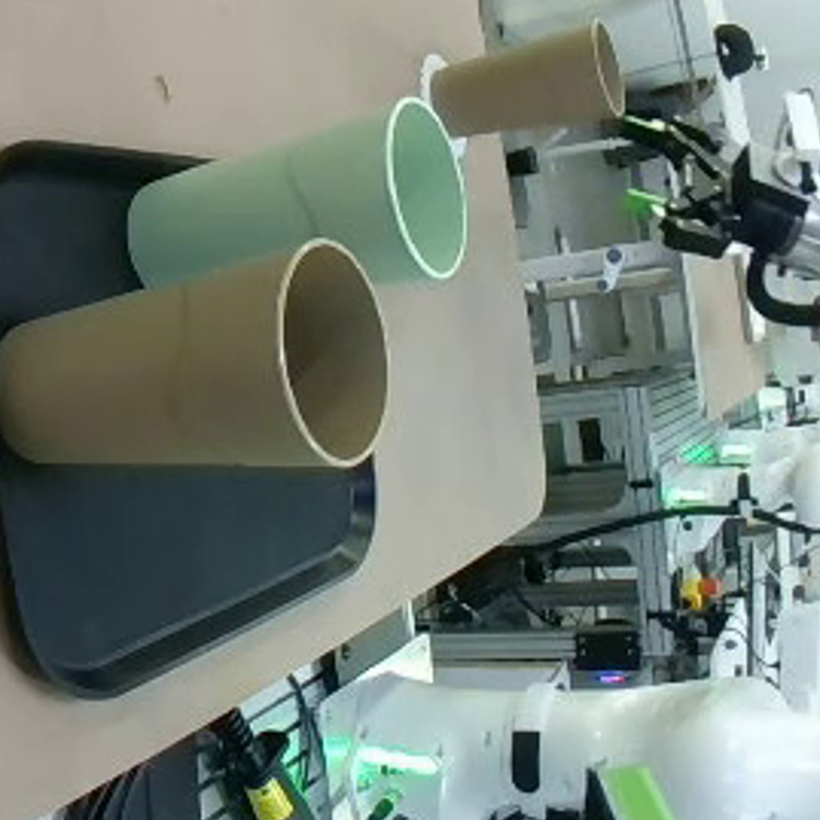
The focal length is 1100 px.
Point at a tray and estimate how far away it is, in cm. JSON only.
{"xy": [132, 565], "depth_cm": 54.8}
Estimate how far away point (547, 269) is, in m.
2.448
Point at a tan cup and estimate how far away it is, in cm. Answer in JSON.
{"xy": [248, 361], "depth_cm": 38.7}
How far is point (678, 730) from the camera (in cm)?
82.9
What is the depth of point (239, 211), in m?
0.521
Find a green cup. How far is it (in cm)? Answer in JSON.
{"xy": [370, 184], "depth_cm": 47.7}
